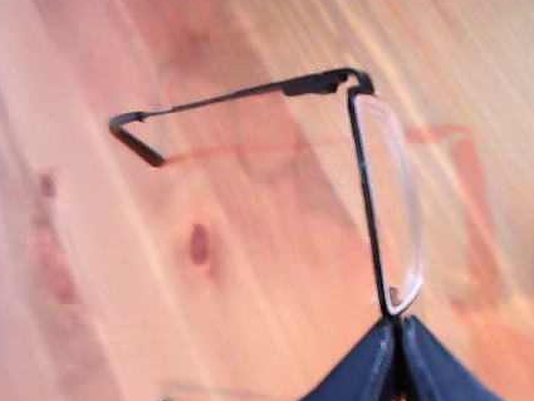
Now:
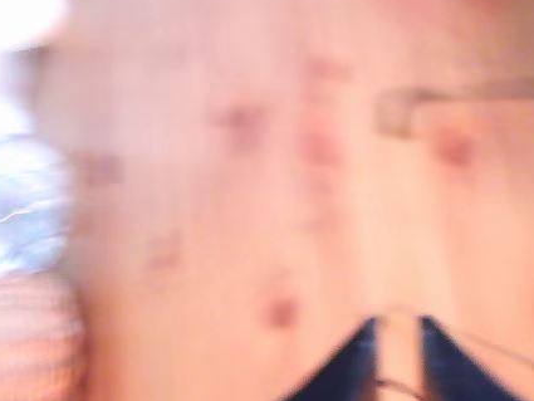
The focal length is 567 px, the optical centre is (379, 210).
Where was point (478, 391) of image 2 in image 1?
on the gripper
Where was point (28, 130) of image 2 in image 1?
out of view
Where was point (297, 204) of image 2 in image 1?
[42, 359]
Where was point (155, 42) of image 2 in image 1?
out of view
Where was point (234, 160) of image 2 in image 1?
out of view
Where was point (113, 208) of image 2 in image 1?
out of view
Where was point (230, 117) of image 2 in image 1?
out of view
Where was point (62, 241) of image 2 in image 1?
out of view
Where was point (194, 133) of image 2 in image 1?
out of view
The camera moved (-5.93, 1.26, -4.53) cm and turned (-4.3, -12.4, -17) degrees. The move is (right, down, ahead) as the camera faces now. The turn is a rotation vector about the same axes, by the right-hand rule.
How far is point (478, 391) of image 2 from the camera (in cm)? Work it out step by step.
Same point in image 1: it moves with the camera, so can't triangulate
Depth ≈ 9.4 cm
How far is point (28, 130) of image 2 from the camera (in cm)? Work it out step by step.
Same point in image 1: out of view, so can't triangulate
Depth ≈ 69.5 cm
